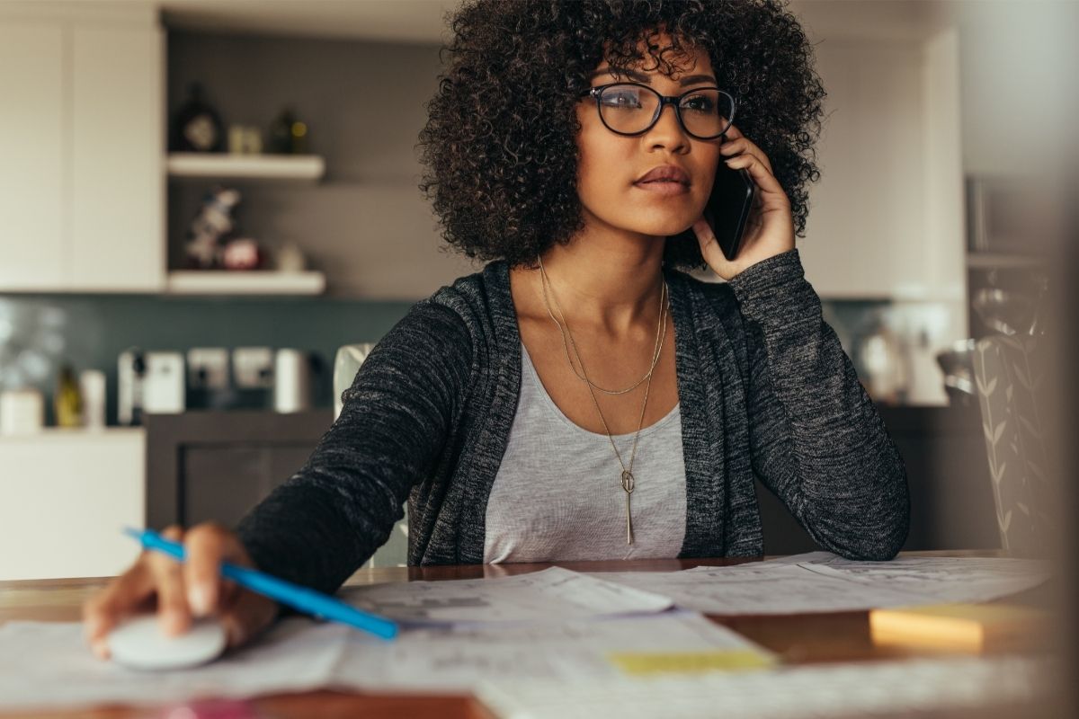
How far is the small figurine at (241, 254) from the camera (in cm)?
409.4
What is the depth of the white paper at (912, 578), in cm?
84.9
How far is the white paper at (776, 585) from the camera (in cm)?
77.2
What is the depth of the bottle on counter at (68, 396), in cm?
402.3
